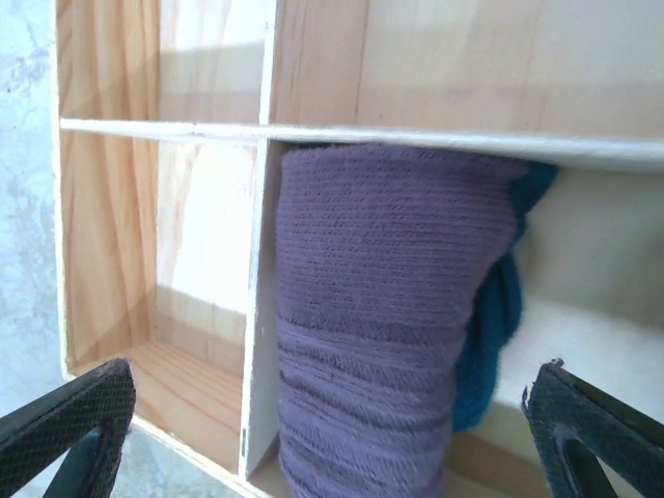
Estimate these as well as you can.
Pixel [201, 70] or pixel [95, 425]: which one is nearer the camera? Tell me briefly.
Pixel [95, 425], it seems.
Pixel [237, 111] or pixel [28, 25]: which one is nearer the camera? Tell me briefly.
Pixel [237, 111], it seems.
Pixel [183, 333] or pixel [454, 60]: which one is nearer the camera? Tell me briefly.
Pixel [454, 60], it seems.
What's the distance from my viewpoint to pixel [199, 449], in cm? Tell me briefly.
The depth is 14.7 cm.
